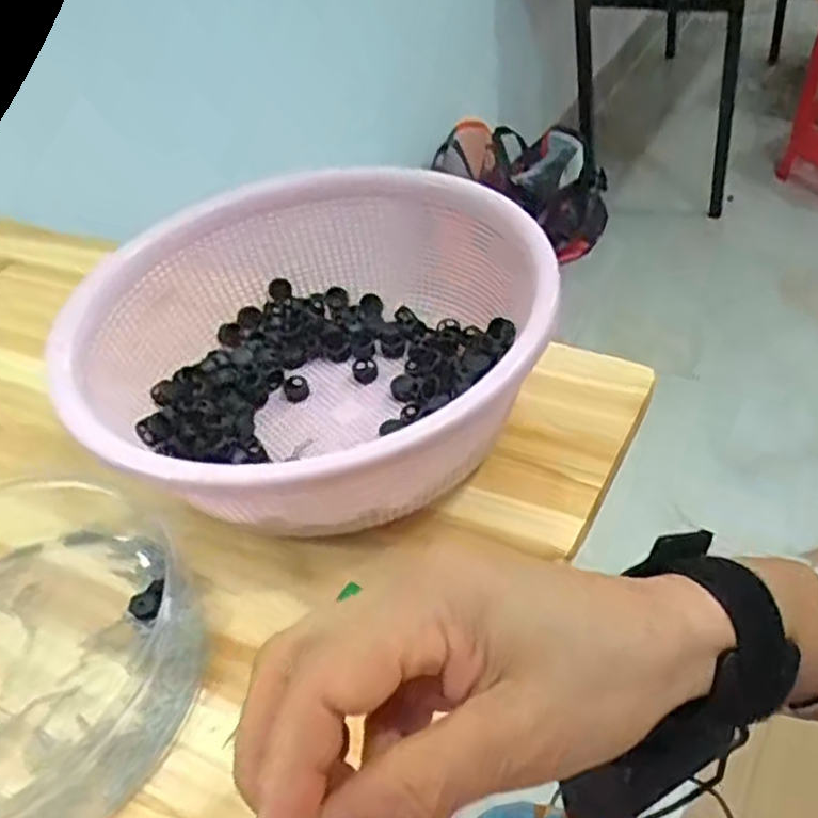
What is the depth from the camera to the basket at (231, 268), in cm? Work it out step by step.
Edge pixels: (44, 347), (549, 343)
Physical span across the view: about 30.7 cm
Span in pixels = sqrt((549 - 44)^2 + (347 - 343)^2) = 505 px
Focal length: about 790 px
Depth = focal length * physical span / span in pixels = 790 * 30.7 / 505 = 48.0 cm
